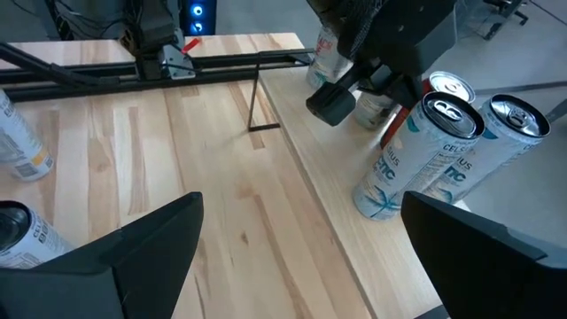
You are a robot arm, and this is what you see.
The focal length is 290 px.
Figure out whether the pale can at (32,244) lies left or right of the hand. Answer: Left
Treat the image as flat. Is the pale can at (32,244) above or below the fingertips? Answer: Below
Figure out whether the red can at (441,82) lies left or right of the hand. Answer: Right
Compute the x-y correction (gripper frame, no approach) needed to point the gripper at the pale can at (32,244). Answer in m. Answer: Left by 0.247 metres, down by 0.116 metres
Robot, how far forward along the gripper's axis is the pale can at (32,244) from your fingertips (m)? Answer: 0.128 metres
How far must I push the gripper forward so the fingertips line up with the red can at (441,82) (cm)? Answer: 24.2 centimetres
